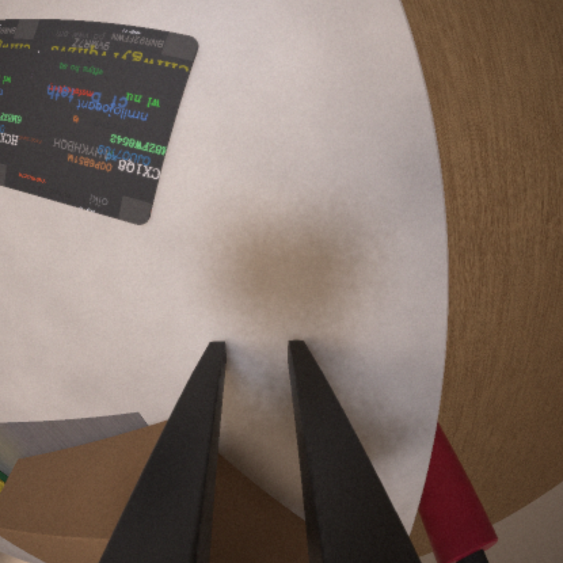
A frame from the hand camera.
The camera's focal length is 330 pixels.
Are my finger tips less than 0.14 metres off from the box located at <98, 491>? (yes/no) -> Yes.
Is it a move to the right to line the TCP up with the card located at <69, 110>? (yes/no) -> No.
